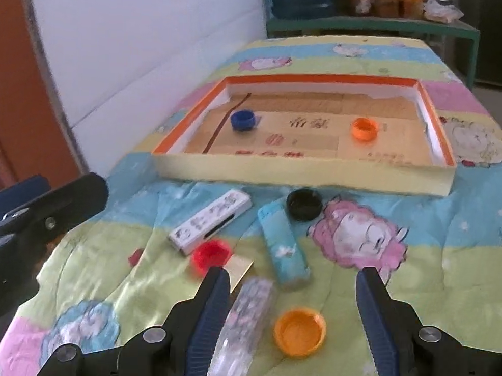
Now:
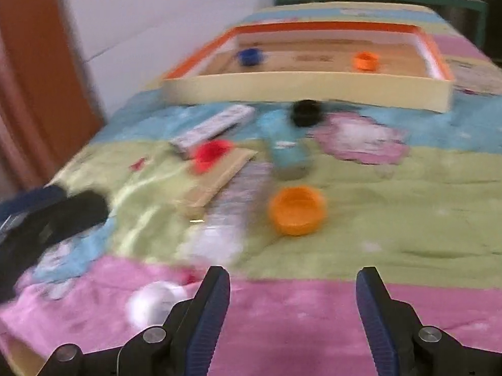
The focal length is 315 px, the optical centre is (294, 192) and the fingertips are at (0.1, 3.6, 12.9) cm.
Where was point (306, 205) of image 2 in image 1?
[308, 327]
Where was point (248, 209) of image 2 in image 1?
[253, 335]
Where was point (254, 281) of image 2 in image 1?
out of view
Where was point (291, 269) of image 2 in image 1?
out of view
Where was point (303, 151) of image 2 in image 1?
[302, 260]
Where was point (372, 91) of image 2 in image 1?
[372, 178]
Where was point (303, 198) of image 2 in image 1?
[305, 320]
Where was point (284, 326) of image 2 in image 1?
out of view
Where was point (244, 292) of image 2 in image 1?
out of view
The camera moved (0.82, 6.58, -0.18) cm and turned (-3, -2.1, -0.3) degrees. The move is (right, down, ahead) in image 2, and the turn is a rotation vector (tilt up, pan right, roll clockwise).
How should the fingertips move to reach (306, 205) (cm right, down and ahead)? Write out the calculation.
Match in image 1: (308, 327)
Lens distortion: too large to triangulate
Estimated depth ≈ 18.5 cm
Right of the camera = (x - centre x) · depth / focal length = (306 - 294) · 18.5 / 315 = 0.7 cm
Down from the camera = (y - centre y) · depth / focal length = (205 - 192) · 18.5 / 315 = 0.8 cm
Offset = (right, down, depth) - fingertips = (0.7, 0.8, 18.5) - (0.1, 3.6, 12.9) = (0.6, -2.8, 5.6) cm
Between the fingers? no
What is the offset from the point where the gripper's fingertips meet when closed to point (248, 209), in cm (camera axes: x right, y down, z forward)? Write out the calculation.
Match in image 1: (253, 335)
Lens distortion: too large to triangulate
Estimated depth ≈ 17.7 cm
Right of the camera = (x - centre x) · depth / focal length = (248 - 294) · 17.7 / 315 = -2.6 cm
Down from the camera = (y - centre y) · depth / focal length = (209 - 192) · 17.7 / 315 = 1.0 cm
Offset = (right, down, depth) - fingertips = (-2.6, 1.0, 17.7) - (0.1, 3.6, 12.9) = (-2.7, -2.6, 4.8) cm
Between the fingers? no
